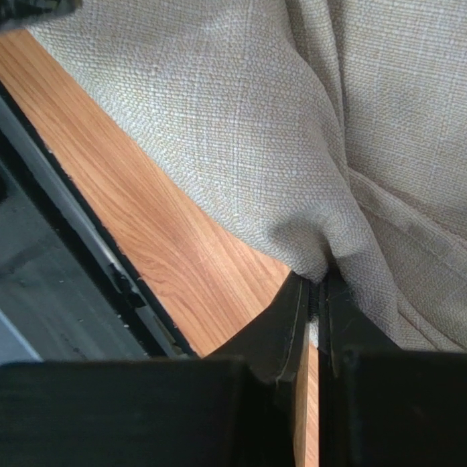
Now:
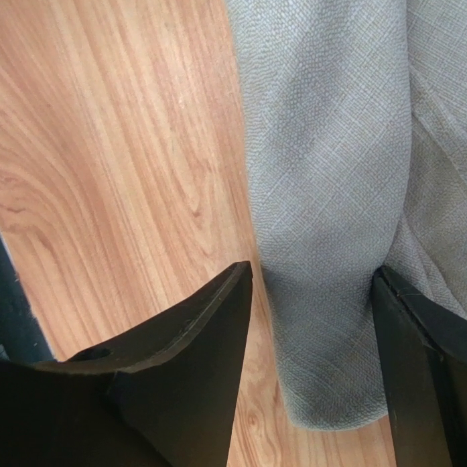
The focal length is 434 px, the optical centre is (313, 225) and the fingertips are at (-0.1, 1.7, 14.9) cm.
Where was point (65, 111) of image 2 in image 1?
[167, 212]
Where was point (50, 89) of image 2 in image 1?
[152, 197]
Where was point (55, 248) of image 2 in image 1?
[193, 308]
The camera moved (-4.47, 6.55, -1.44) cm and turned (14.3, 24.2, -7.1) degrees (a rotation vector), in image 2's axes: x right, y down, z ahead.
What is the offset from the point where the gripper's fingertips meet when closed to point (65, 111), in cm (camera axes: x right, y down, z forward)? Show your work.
In image 1: (167, 212)
Lens distortion: small
Without the rotation = (167, 212) rotated by (-14.3, -24.2, 7.1) degrees = (-100, 298)
Disparity in y = 298 − 111 = 187 px
Pixels from centre = 298 − 225 = 73 px
Depth = (focal length × move down − pixels from centre × move ahead) ÷ disparity = (434 × 6.55 − 73 × (-1.44)) ÷ 187 = (2842.7 − (-105.12)) ÷ 187 = 2947.82 ÷ 187 = 15.8 cm
Right of the camera ≈ -9.2 cm
Down from the camera ≈ -4.2 cm
Offset = (right, down, depth) − fingertips = (-9.2, -4.2, 15.8) − (-0.1, 1.7, 14.9) = (-9.1, -5.9, 0.9) cm
Between the fingers? no
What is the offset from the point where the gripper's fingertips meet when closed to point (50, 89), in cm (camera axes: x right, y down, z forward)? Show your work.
In image 1: (152, 197)
Lens distortion: small
Without the rotation = (152, 197) rotated by (-14.3, -24.2, 7.1) degrees = (-119, 276)
Disparity in y = 276 − 89 = 187 px
Pixels from centre = 276 − 225 = 51 px
Depth = (focal length × move down − pixels from centre × move ahead) ÷ disparity = (434 × 6.55 − 51 × (-1.44)) ÷ 187 = (2842.7 − (-73.44)) ÷ 187 = 2916.14 ÷ 187 = 15.6 cm
Right of the camera ≈ -9.6 cm
Down from the camera ≈ -5.0 cm
Offset = (right, down, depth) − fingertips = (-9.6, -5.0, 15.6) − (-0.1, 1.7, 14.9) = (-9.5, -6.7, 0.7) cm
Between the fingers? no
